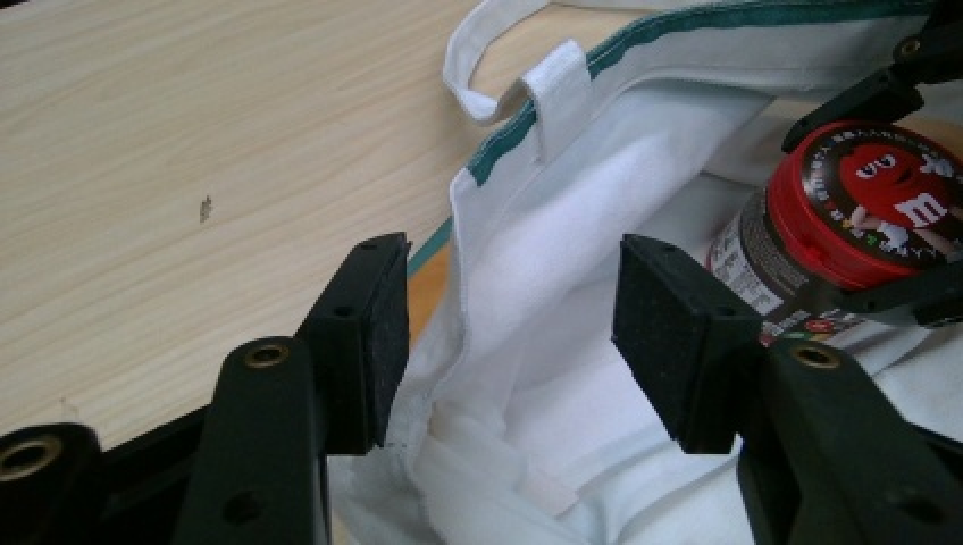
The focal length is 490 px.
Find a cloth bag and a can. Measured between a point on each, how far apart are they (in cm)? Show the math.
Cloth bag: at (530, 457), depth ≈ 19.5 cm
Can: at (850, 223), depth ≈ 15.9 cm
Offset across the image ≈ 13.5 cm
Depth offset = 19.5 − 15.9 = 3.6 cm
Distance = √(offset across the image² + depth offset²) = √(13.5² + 3.6²) = 14.0 cm
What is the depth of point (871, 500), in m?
0.049
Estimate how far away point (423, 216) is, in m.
0.248
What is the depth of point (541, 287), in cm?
16.7
